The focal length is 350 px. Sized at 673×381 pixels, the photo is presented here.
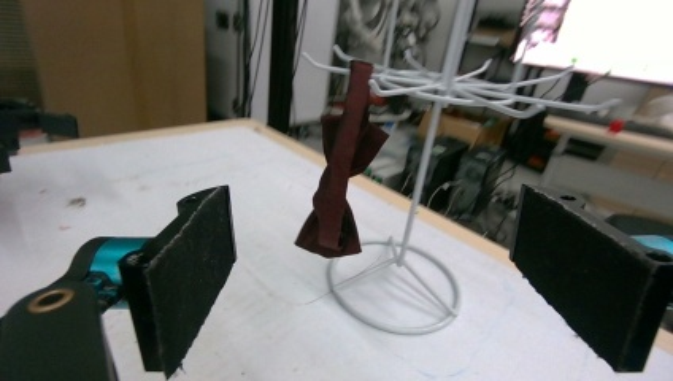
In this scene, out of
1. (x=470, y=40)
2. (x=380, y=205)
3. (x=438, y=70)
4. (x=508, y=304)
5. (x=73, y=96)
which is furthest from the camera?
(x=438, y=70)

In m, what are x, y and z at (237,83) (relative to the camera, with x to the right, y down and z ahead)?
(-0.669, -0.718, 2.323)

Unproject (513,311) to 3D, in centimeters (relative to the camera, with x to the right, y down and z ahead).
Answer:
(17.7, 12.2, 34.3)

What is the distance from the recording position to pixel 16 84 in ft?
6.313

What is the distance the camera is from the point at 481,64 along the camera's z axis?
3.170m

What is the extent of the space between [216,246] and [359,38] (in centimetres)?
313.2

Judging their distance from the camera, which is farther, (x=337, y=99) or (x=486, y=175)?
(x=337, y=99)

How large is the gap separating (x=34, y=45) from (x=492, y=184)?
2267mm

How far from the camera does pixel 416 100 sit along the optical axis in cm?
352.6

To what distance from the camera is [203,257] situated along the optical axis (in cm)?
8.0

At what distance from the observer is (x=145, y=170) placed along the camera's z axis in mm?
507

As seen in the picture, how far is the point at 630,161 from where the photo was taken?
1727mm

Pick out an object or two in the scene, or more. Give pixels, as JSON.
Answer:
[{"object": "bow tie", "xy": [340, 183]}]

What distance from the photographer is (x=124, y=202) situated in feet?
1.403

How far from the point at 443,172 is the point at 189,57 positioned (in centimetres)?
151.6

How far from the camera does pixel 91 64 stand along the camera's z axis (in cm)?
163.7

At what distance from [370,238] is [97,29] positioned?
1.834 meters

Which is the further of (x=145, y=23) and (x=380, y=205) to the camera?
(x=145, y=23)
